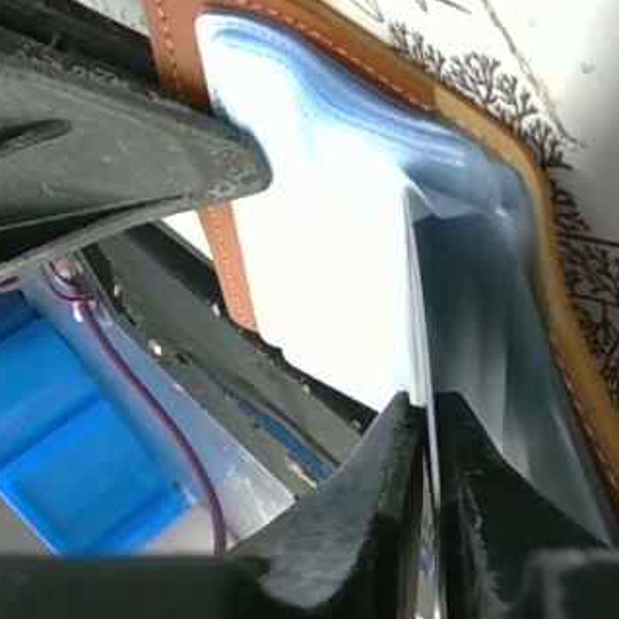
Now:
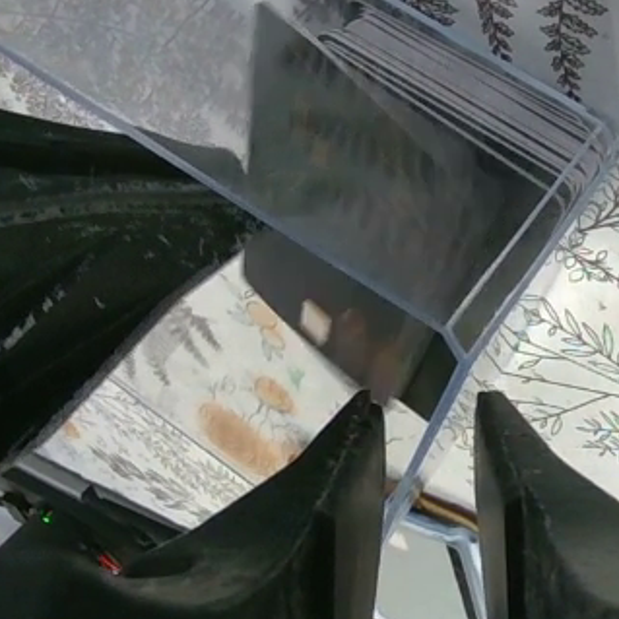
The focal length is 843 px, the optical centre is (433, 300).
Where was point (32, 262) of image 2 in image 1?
moved
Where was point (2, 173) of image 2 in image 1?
moved
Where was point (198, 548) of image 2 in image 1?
on the gripper
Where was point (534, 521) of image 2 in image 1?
on the gripper
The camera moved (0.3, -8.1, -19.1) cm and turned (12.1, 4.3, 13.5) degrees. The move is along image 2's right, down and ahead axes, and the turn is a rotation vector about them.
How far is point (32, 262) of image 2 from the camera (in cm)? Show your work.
Same point in image 1: it moved, so can't triangulate
Depth ~ 16.0 cm
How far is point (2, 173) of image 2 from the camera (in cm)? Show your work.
Same point in image 1: it moved, so can't triangulate
Depth ~ 15.0 cm
